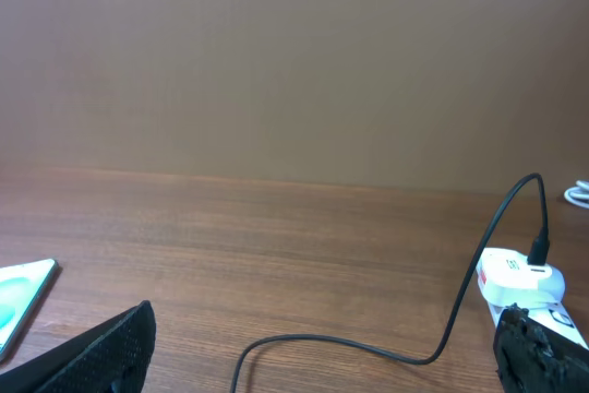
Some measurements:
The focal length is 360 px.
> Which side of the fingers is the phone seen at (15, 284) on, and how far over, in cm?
33.3 cm to the left.
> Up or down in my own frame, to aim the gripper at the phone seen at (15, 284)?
Down.
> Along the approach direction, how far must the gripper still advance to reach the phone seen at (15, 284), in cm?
22.7 cm.
